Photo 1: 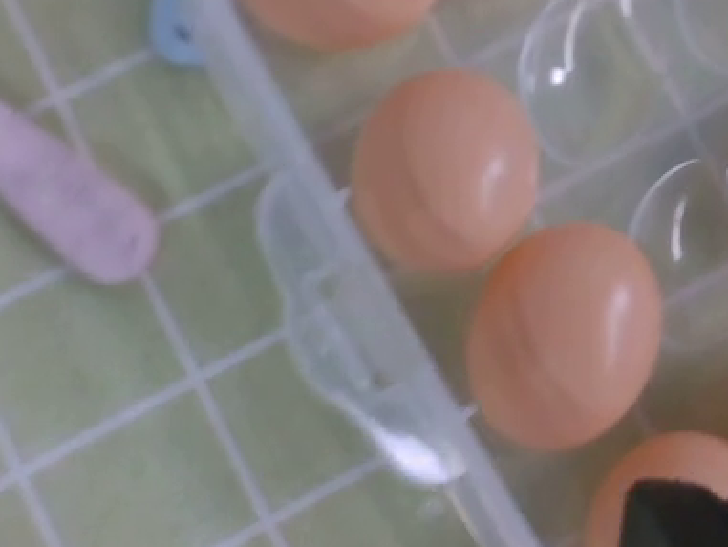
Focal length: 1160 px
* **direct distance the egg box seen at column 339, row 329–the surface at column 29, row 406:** 7.9 cm
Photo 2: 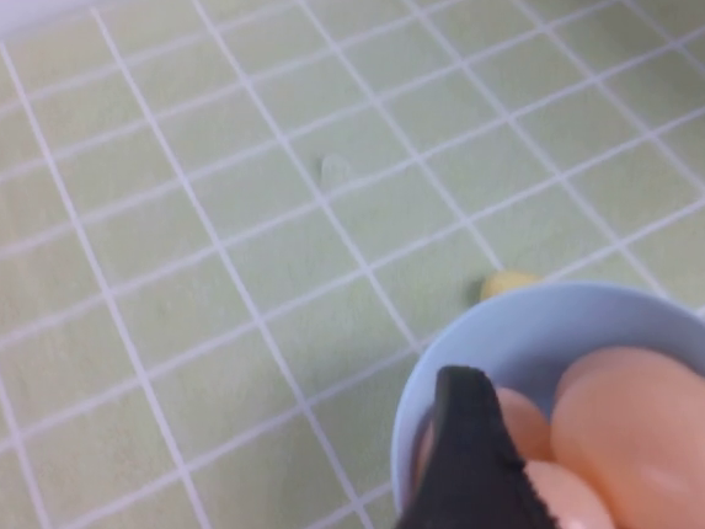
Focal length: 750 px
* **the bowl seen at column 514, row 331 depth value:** 24.3 cm
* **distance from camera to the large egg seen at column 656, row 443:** 19.2 cm
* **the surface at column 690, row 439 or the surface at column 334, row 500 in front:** the surface at column 690, row 439
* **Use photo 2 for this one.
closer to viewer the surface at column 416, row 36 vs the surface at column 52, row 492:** the surface at column 52, row 492
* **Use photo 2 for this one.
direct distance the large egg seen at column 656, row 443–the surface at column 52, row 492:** 20.4 cm
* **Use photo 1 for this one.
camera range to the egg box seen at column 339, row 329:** 29.4 cm
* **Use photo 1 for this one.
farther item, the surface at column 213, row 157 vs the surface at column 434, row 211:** the surface at column 213, row 157
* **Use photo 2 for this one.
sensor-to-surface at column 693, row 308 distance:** 29.7 cm
